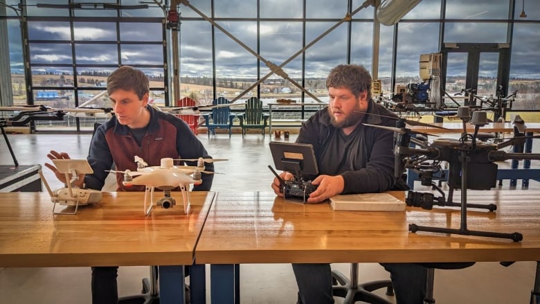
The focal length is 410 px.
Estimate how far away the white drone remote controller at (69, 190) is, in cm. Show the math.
Endpoints: (55, 159), (76, 211)
Physical size ≈ 21.9 cm
Apparent size = √((76 - 55)² + (211 - 159)²) = 56 px
Distance from the camera = focal length × physical size / apparent size = 410 × 21.9 / 56 = 160.3 cm
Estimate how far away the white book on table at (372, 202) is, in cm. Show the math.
Endpoints: (329, 202), (405, 202)
Physical size ≈ 30.1 cm
Apparent size = 405 - 329 = 76 px
Distance from the camera = focal length × physical size / apparent size = 410 × 30.1 / 76 = 162.4 cm
